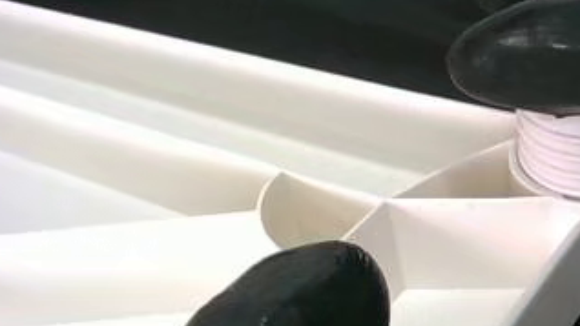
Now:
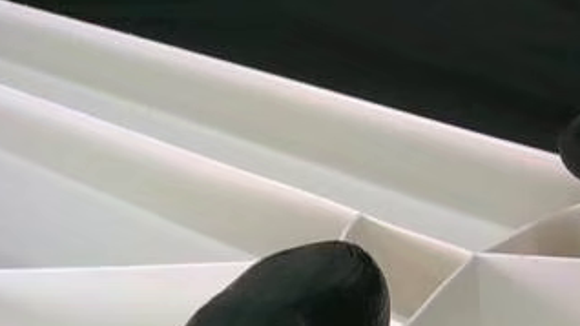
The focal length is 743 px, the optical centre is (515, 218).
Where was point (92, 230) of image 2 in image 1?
[48, 205]
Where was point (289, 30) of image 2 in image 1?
[236, 4]
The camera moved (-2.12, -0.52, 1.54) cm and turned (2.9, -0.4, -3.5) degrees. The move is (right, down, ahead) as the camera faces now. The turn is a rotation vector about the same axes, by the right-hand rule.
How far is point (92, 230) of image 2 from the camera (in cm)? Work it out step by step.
In image 1: (48, 205)
Lens distortion: small
Corrected for the turn = (48, 205) rotated by (-2.9, 0.4, 3.5) degrees = (56, 214)
Parallax in x = 56 − 92 = -36 px
Pixels from centre = 56 − 515 = -459 px
Depth = (focal length × move right − pixels from centre × move ahead) / parallax = (743 × (-2.12) − (-459) × 1.54) / (-36) = (-1575.16 − (-706.86)) / (-36) = -868.3 / (-36) = 24.1 cm
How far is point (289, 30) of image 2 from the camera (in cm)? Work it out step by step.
In image 1: (236, 4)
Lens distortion: small
Corrected for the turn = (236, 4) rotated by (-2.9, 0.4, 3.5) degrees = (258, 29)
Parallax in x = 258 − 289 = -31 px
Pixels from centre = 258 − 515 = -257 px
Depth = (focal length × move right − pixels from centre × move ahead) / parallax = (743 × (-2.12) − (-257) × 1.54) / (-31) = (-1575.16 − (-395.78)) / (-31) = -1179.38 / (-31) = 38.0 cm
